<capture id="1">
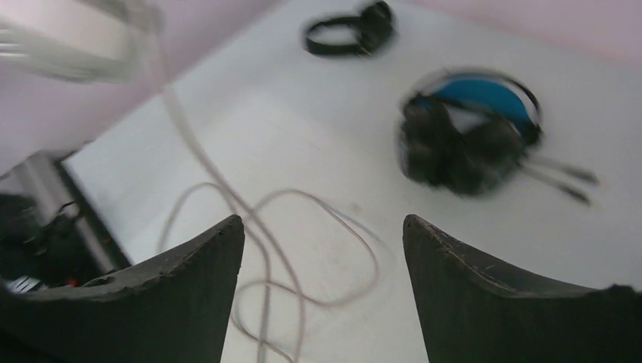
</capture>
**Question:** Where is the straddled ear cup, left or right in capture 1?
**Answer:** Right.

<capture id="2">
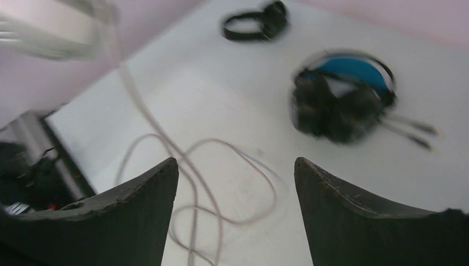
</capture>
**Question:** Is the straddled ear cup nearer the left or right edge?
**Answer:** Right.

